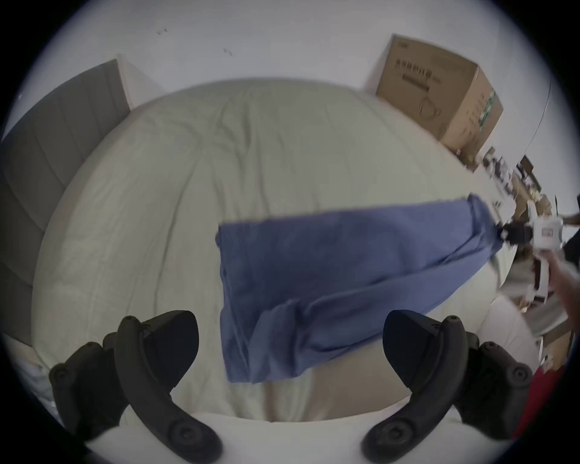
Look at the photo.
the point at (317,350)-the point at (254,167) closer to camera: The point at (317,350)
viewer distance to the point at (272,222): 0.19 metres
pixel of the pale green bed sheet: (219,157)
